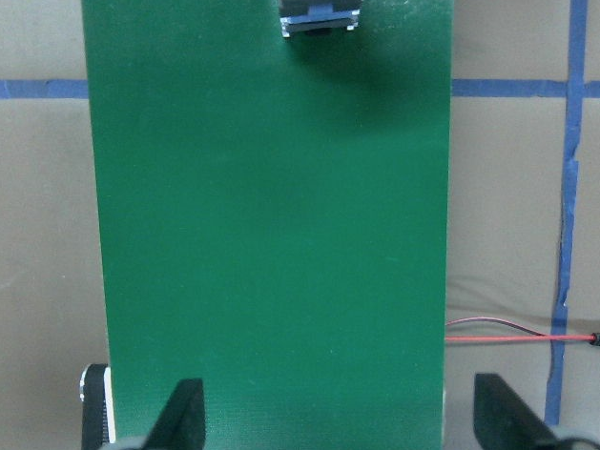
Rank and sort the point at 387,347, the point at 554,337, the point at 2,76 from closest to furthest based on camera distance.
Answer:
the point at 387,347 < the point at 2,76 < the point at 554,337

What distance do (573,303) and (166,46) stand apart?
0.272m

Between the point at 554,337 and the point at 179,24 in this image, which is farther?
the point at 554,337

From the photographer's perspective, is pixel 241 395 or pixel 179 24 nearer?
pixel 179 24

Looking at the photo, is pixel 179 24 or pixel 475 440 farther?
pixel 475 440

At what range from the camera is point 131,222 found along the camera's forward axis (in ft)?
0.611

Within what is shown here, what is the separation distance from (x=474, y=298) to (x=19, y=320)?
0.275 metres

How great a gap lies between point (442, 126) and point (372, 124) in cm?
2.9

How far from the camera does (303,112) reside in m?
0.184

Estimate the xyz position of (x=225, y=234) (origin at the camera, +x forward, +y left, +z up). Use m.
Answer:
(0.189, 0.032, -0.004)

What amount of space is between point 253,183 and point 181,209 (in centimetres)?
3.2

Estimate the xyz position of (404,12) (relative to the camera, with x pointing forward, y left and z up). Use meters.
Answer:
(0.180, -0.043, 0.086)

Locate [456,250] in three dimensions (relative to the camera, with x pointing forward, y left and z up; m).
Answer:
(0.268, -0.095, -0.015)

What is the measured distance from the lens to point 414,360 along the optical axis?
0.654 feet

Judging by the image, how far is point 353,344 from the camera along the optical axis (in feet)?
0.649

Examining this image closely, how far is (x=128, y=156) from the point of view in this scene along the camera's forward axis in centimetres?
18.3

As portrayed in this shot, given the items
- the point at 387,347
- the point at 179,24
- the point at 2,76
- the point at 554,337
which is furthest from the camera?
the point at 554,337

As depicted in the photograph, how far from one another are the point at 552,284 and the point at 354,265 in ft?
0.510

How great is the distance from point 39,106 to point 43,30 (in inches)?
1.61

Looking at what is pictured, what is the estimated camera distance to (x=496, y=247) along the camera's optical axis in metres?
0.268

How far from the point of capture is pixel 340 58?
0.596 feet

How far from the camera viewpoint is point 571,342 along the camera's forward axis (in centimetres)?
27.8

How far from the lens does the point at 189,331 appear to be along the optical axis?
0.194 metres
